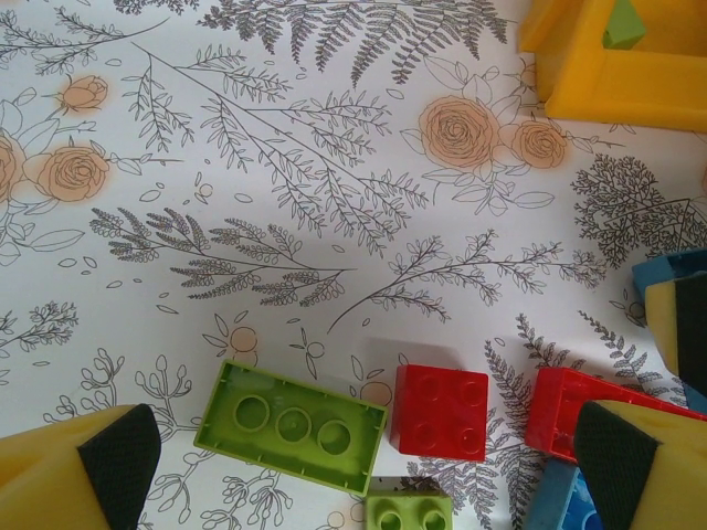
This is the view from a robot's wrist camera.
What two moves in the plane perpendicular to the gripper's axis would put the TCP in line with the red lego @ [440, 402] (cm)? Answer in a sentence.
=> Move 2.8cm right and 4.0cm down.
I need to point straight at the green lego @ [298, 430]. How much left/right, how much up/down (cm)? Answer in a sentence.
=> Move the gripper 2.3cm left and 5.1cm down.
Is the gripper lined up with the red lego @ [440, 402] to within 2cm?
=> No
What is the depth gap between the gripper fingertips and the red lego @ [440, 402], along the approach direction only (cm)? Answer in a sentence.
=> That'd be 4.9cm.
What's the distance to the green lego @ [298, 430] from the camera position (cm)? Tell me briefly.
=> Somewhere near 15.8cm.
